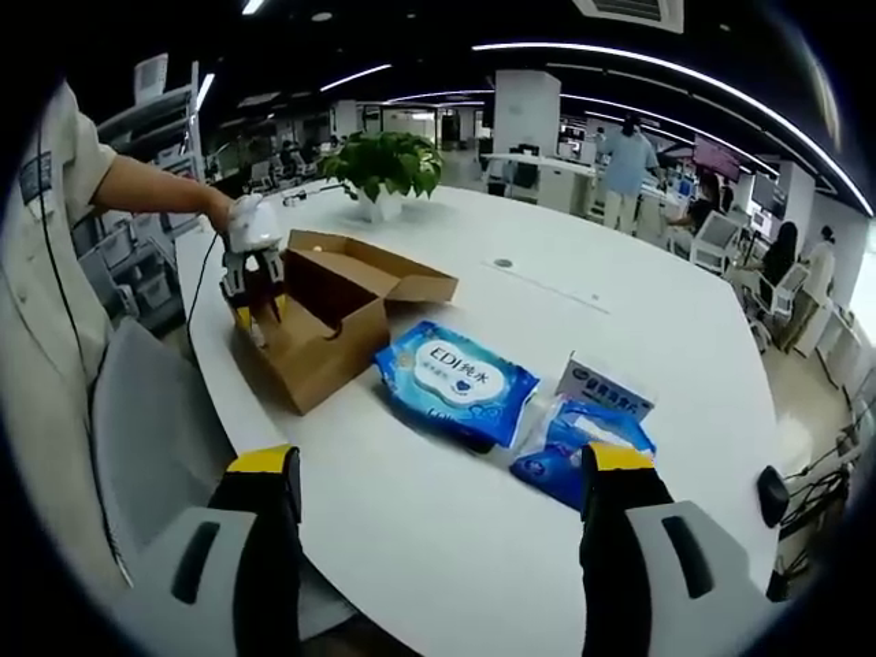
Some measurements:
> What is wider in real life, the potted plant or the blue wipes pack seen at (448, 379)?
the potted plant
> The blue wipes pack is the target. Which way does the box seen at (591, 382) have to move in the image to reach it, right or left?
left
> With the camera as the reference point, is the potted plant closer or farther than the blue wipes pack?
farther
